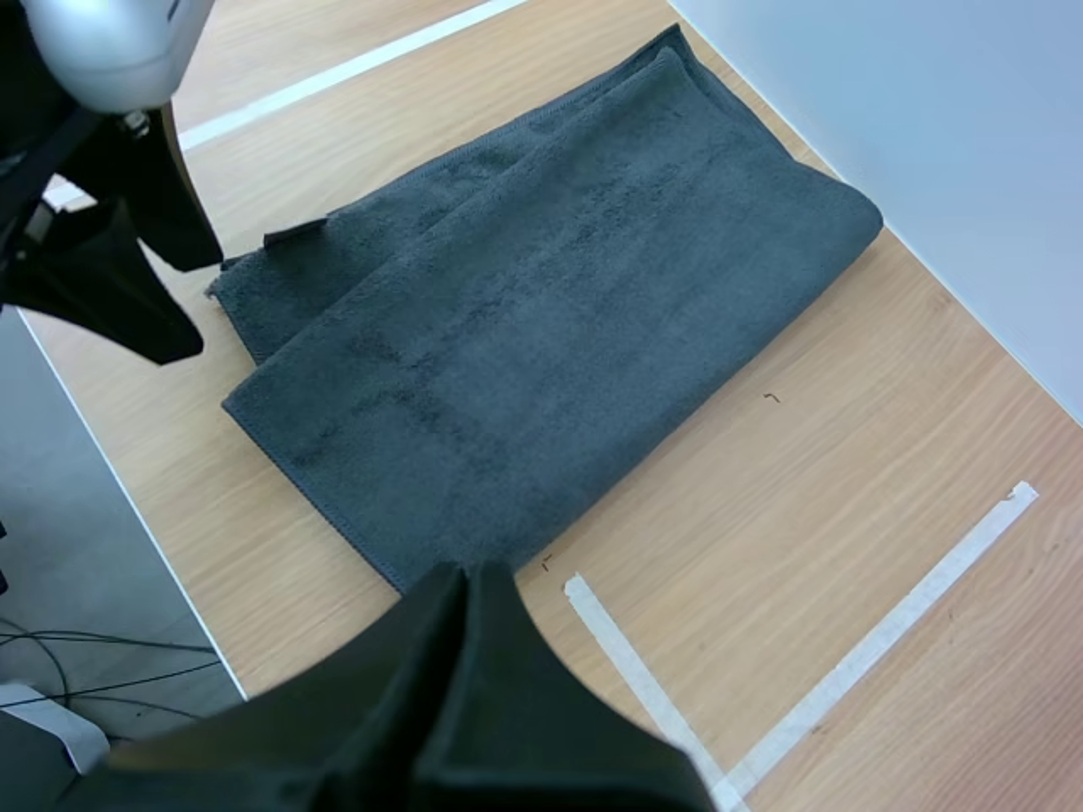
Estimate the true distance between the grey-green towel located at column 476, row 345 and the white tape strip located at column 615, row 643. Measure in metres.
0.167
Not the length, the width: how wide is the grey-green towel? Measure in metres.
0.210
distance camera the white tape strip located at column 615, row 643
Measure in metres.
0.312
